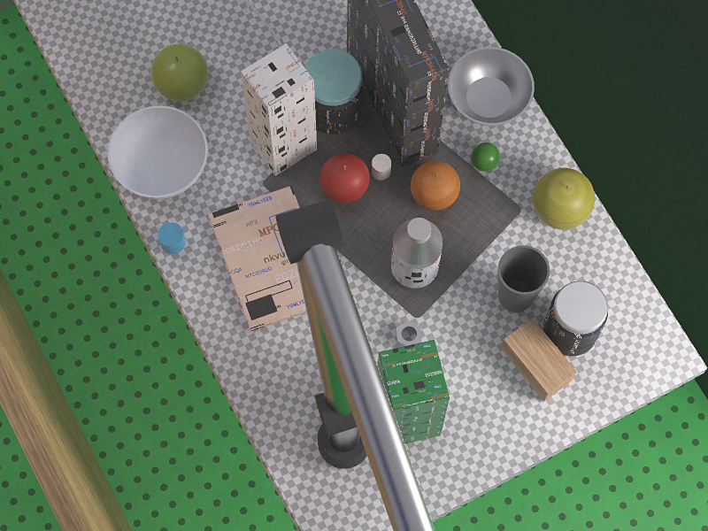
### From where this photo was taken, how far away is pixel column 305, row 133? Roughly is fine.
7 ft

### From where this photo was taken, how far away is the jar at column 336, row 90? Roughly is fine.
7 ft

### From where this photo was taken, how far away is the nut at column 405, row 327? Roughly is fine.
7 ft

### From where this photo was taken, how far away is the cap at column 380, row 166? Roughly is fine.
7 ft

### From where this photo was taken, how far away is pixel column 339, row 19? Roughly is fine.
7 ft

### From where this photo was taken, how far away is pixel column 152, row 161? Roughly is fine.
7 ft

